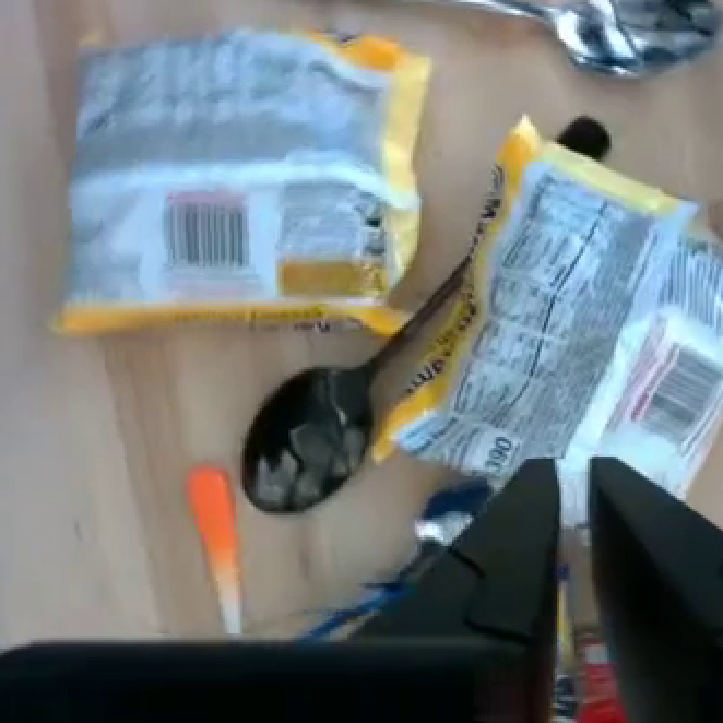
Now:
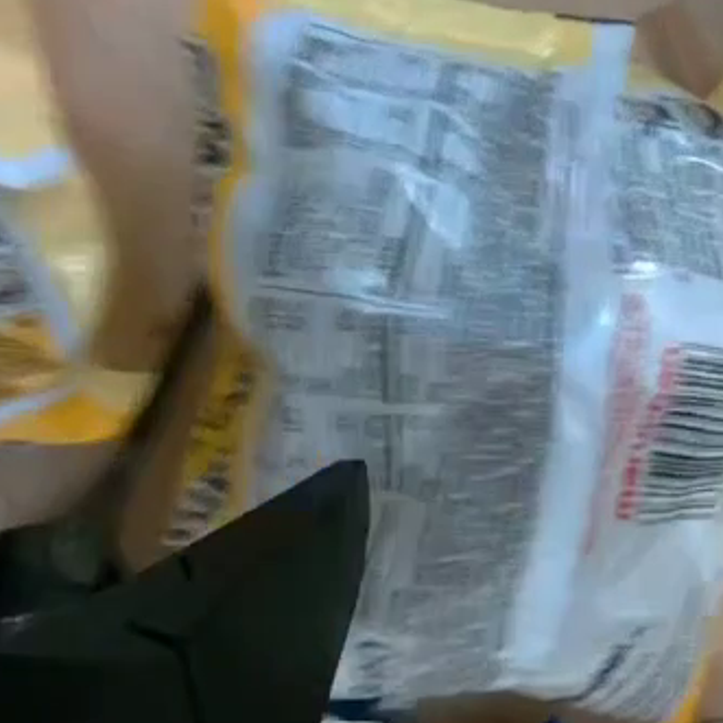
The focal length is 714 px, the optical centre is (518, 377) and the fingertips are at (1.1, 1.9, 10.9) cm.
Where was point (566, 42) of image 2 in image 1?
[664, 204]
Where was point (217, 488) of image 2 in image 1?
[435, 370]
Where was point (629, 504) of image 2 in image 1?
[638, 414]
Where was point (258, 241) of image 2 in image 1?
[503, 252]
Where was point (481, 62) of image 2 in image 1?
[622, 203]
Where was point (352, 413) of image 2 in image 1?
[526, 334]
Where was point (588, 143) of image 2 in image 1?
[662, 250]
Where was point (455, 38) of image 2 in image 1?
[611, 190]
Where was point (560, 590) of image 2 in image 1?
[596, 440]
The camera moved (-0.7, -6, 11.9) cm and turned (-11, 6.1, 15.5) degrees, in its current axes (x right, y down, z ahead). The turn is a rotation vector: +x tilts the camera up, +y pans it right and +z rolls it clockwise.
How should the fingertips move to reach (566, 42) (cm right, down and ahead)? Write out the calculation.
Same point in image 1: (664, 204)
Lens distortion: small
Without the rotation = (664, 204) rotated by (11, -6.1, -15.5) degrees = (521, 29)
Shift in x = 521 - 566 = -45 px
Pixels from centre = 521 - 518 = 3 px
Depth = (focal length × move right - pixels from centre × move ahead) / shift = (714 × (-0.7) - 3 × 11.9) / (-45) = (-499.8 - 35.7) / (-45) = -535.5 / (-45) = 11.9 cm
Right of the camera = (x - centre x) × depth / focal length = (566 - 518) × 11.9 / 714 = 0.8 cm
Down from the camera = (y - centre y) × depth / focal length = (42 - 377) × 11.9 / 714 = -5.6 cm
From the fingertips = (right, down, depth) - fingertips = (0.8, -5.6, 11.9) - (1.1, 1.9, 10.9) = (-0.3, -7.5, 1.0) cm
Would closing now pinch that exact spot? no
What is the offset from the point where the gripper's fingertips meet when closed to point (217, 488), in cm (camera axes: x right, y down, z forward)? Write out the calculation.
Same point in image 1: (435, 370)
Lens distortion: small
Without the rotation = (435, 370) rotated by (11, -6.1, -15.5) degrees = (338, 265)
Shift in y = 265 - 488 = -223 px
Pixels from centre = 265 - 377 = -112 px
Depth = (focal length × move down - pixels from centre × move ahead) / shift = (714 × (-6) - (-112) × 11.9) / (-223) = (-4284 - (-1332.8)) / (-223) = -2951.2 / (-223) = 13.2 cm
Right of the camera = (x - centre x) × depth / focal length = (217 - 518) × 13.2 / 714 = -5.6 cm
Down from the camera = (y - centre y) × depth / focal length = (488 - 377) × 13.2 / 714 = 2.1 cm
From the fingertips = (right, down, depth) - fingertips = (-5.6, 2.1, 13.2) - (1.1, 1.9, 10.9) = (-6.7, 0.2, 2.3) cm
Would closing now pinch that exact spot? no
